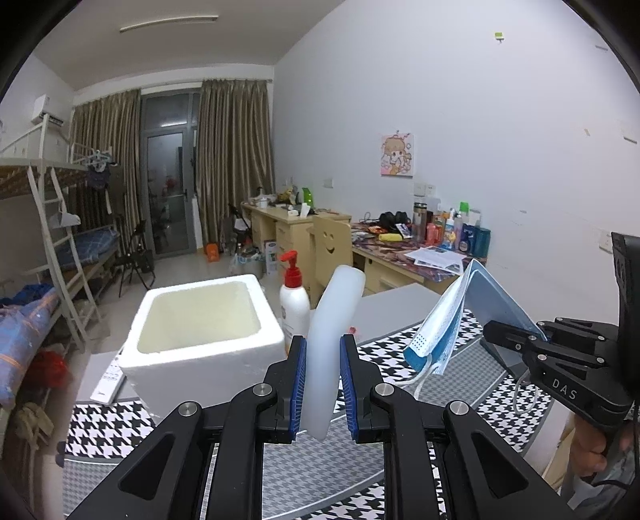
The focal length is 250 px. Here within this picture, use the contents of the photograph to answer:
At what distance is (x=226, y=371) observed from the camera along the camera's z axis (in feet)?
0.686

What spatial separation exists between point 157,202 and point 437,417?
13.280ft

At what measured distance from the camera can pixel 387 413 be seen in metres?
0.070

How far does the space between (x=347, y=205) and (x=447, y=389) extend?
6.343 feet

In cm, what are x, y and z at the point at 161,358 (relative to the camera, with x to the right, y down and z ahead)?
(-14.7, 7.3, 18.4)

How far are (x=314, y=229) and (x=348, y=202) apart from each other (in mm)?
806

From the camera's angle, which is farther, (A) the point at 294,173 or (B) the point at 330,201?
(A) the point at 294,173

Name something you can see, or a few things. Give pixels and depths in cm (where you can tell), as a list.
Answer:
- white remote (110,380)
- red-capped pump bottle (294,308): 36.0 cm
- black-and-white houndstooth cloth (104,432)
- masks (440,328): 14.5 cm
- open white foam box (208,360): 19.8 cm

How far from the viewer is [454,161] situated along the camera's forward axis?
1.119 meters

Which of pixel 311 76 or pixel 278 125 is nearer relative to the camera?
pixel 311 76

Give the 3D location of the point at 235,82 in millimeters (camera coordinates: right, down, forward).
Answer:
(-1336, -3015, 2709)

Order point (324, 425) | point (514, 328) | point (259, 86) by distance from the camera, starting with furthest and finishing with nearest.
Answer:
point (259, 86), point (514, 328), point (324, 425)

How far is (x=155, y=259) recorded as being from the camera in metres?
3.227

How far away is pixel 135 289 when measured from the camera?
2266 millimetres

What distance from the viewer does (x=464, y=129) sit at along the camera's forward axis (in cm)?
99.2

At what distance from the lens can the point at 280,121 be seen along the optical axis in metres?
3.009

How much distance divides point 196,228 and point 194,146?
50.91 inches

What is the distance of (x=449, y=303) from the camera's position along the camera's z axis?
0.500 ft
